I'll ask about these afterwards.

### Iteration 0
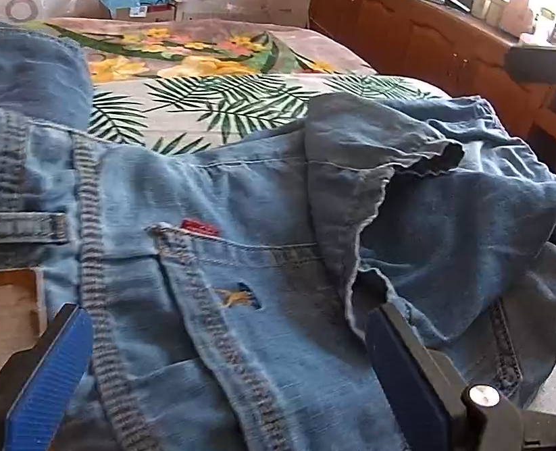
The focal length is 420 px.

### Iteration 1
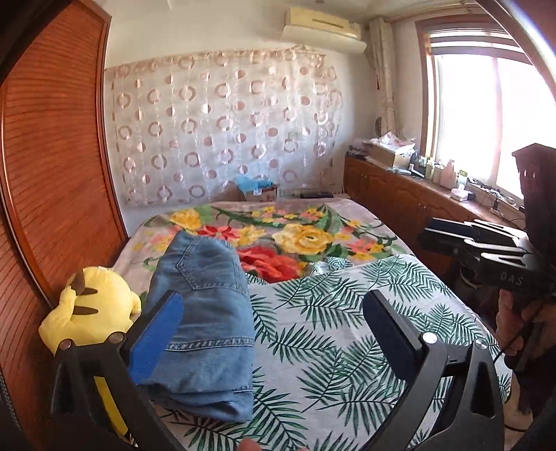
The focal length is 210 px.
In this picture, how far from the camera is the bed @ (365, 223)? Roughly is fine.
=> I'd say 125 centimetres.
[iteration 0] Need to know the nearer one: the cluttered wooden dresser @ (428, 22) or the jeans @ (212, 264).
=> The jeans is closer.
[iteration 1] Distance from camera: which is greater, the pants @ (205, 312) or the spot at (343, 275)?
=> The spot at (343, 275) is the farther one.
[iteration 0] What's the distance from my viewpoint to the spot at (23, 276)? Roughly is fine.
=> The spot at (23, 276) sits about 13 centimetres away.
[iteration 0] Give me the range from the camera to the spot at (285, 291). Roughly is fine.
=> Looks like 19 centimetres.
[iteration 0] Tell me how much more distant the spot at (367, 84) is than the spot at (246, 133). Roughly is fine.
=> Close to 14 centimetres.
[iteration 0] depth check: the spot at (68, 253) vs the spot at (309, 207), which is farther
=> The farther one is the spot at (309, 207).
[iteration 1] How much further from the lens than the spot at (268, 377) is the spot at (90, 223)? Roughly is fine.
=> The spot at (90, 223) is farther by 43 centimetres.
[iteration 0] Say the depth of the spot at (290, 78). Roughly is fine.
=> About 46 centimetres from the camera.
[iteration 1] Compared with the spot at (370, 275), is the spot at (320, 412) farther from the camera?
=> No
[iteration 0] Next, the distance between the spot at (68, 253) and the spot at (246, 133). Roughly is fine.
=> Straight line: 22 centimetres.
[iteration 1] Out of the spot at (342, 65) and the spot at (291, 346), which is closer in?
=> The spot at (291, 346), it seems.
